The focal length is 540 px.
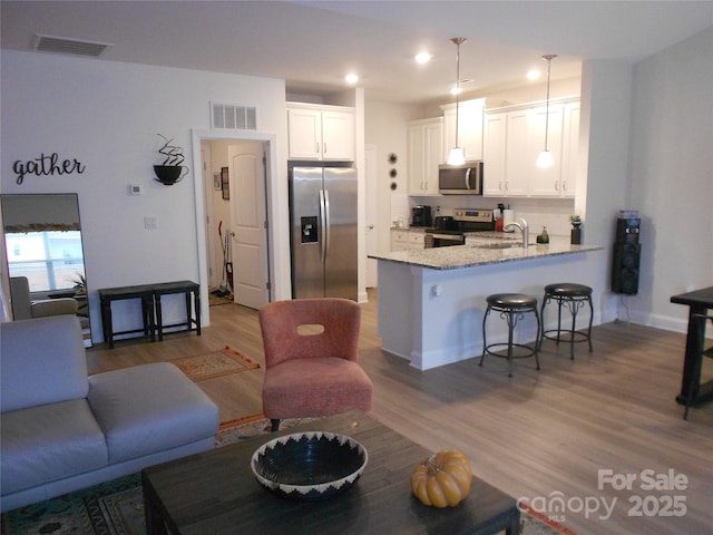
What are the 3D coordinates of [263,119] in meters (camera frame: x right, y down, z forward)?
(-1.03, -1.64, 5.98)

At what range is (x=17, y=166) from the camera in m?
4.68

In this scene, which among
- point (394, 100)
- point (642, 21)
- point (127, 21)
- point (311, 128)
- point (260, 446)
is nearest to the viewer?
point (260, 446)

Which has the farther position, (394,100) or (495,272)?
(394,100)

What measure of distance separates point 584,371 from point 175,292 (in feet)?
12.3

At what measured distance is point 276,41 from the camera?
14.5ft

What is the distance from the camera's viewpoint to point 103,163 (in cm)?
509

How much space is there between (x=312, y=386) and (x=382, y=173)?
5271mm

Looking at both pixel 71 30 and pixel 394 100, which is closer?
pixel 71 30

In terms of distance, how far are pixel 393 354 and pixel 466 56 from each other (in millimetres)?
2863

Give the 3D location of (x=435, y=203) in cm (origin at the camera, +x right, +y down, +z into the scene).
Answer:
(117, -95, 802)

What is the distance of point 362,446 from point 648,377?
3.07 meters

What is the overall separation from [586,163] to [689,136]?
942 mm

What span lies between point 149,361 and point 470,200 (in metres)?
4.76

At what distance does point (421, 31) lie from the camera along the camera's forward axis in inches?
166

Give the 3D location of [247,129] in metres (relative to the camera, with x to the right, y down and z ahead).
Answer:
(-1.19, -1.50, 5.88)

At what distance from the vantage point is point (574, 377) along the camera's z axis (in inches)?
163

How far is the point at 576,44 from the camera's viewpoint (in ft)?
15.8

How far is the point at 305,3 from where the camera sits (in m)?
3.52

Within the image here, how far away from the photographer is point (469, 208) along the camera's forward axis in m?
7.53

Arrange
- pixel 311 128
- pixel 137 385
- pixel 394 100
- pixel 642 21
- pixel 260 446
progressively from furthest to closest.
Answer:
pixel 394 100
pixel 311 128
pixel 642 21
pixel 137 385
pixel 260 446

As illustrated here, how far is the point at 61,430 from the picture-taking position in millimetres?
2418
